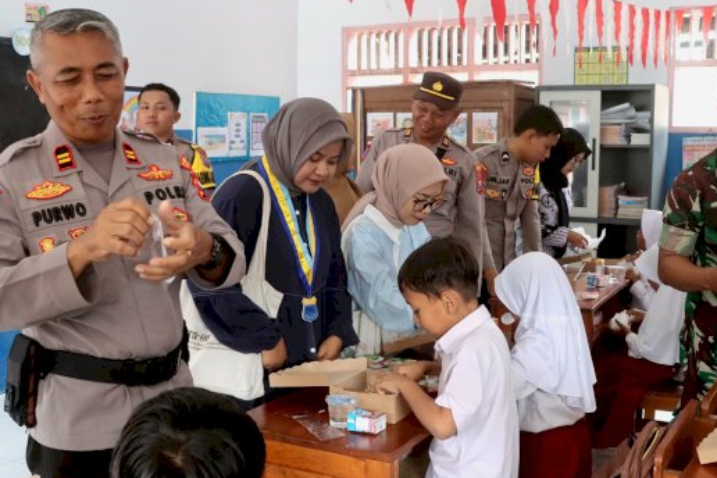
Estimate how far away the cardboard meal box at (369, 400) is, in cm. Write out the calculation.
Edge pixels: (341, 380), (408, 415)
Physical span ≈ 20.5 cm
Apparent span = √((408 - 341)² + (415 - 380)²) = 76 px
Focal length ≈ 850 px
Depth = focal length × physical span / apparent span = 850 × 20.5 / 76 = 229.3 cm
